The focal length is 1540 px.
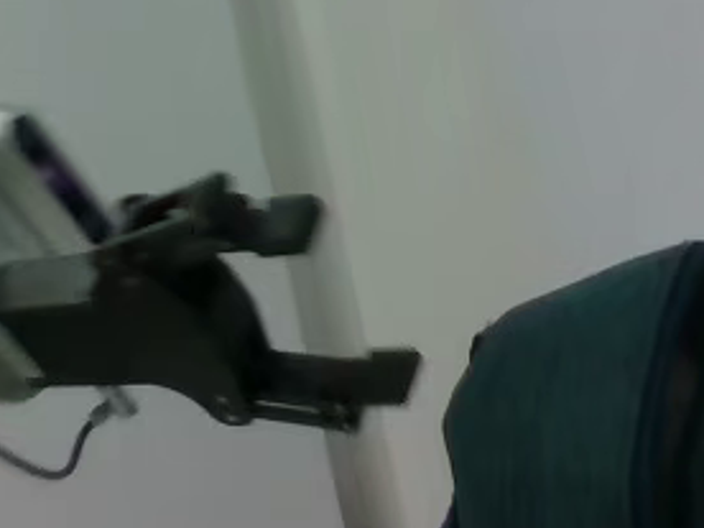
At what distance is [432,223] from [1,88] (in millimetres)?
460

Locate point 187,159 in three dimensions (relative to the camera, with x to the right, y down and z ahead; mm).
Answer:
(-152, -97, 1421)

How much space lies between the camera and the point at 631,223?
94.1cm

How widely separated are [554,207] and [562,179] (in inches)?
0.97

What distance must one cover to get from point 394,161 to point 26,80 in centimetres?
39.0

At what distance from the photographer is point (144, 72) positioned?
4.635ft

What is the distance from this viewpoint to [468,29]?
1065 mm

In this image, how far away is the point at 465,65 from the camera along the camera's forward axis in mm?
1081

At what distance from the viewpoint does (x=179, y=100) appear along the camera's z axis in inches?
55.82

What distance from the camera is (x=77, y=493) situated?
1.43m

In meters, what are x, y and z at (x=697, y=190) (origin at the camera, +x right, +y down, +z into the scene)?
(0.190, -0.042, 0.877)

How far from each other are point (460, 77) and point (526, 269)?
0.468 feet

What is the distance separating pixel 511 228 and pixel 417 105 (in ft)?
0.47

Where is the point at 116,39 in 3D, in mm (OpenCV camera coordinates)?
(-218, -208, 1408)

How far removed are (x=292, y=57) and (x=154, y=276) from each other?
0.80 metres

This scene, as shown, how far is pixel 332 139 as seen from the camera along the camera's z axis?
1318 millimetres

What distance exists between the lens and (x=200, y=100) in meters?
1.42

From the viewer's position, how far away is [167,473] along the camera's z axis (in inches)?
56.64
